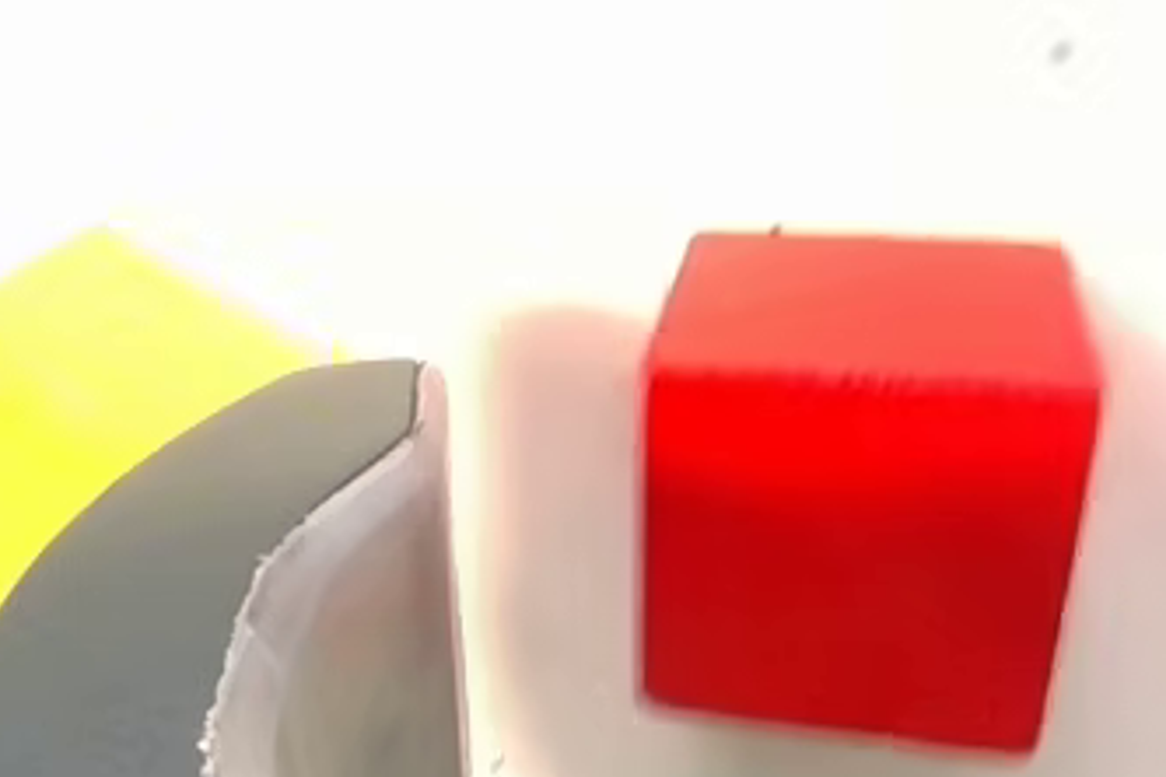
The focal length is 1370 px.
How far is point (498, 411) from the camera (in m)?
0.177
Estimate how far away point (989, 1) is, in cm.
13.8
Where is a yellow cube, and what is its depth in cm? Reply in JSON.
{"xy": [43, 453], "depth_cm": 15.1}
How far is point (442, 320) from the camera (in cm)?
17.4
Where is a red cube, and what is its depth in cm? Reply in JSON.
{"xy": [870, 488], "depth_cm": 12.8}
